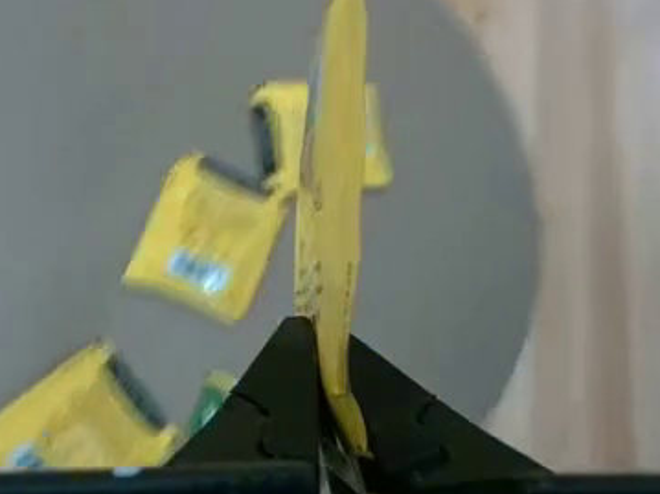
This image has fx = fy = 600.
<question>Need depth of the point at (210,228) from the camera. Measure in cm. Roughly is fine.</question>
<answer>31</answer>
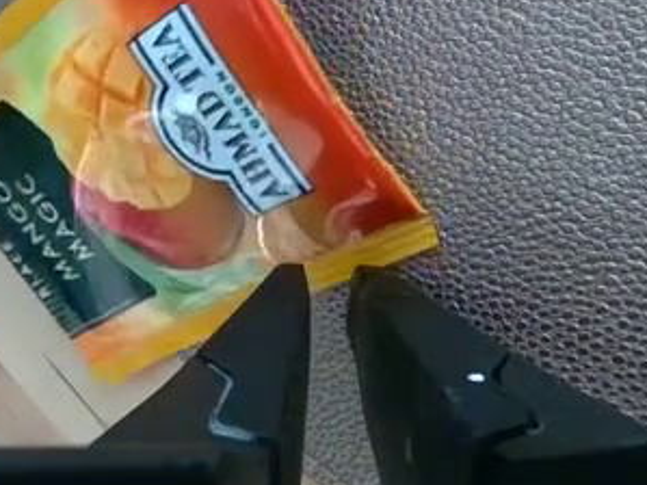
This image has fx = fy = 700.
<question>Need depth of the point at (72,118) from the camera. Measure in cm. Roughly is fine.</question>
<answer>11</answer>
